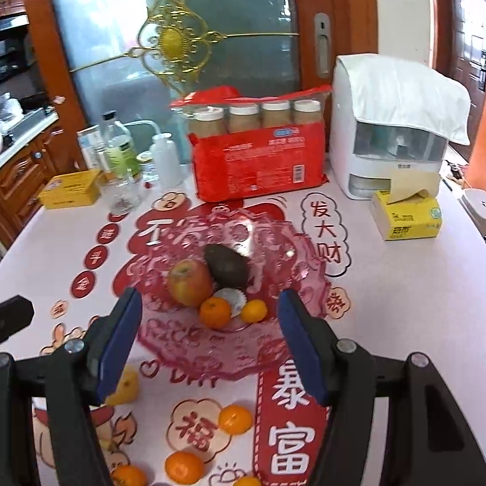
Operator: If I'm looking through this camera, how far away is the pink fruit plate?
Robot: about 40.3cm
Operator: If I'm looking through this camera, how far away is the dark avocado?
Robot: about 38.4cm
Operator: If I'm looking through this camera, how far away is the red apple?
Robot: about 35.8cm
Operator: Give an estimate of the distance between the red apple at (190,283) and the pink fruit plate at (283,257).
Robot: about 15.0cm
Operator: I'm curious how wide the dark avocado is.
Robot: about 6.2cm
